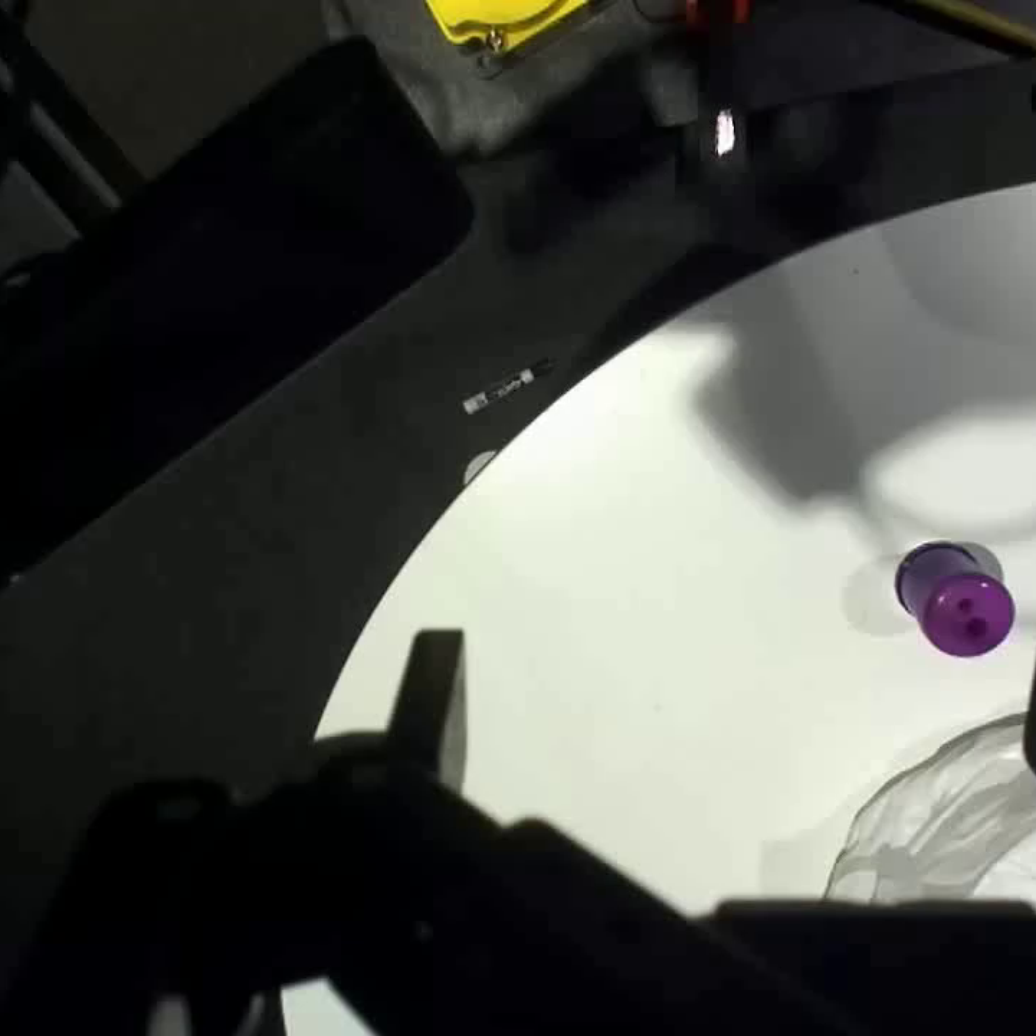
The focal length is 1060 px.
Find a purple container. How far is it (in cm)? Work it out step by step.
Position in the image: (960, 602)
Endpoints: (922, 631), (983, 569)
Apparent size = sqrt((983 - 922)^2 + (631 - 569)^2) = 87 px
Physical size ≈ 4.1 cm
Distance = focal length * physical size / apparent size = 1060 * 4.1 / 87 = 50.0 cm
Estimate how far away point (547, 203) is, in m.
1.36
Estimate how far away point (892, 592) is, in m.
0.58
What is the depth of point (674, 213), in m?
1.35
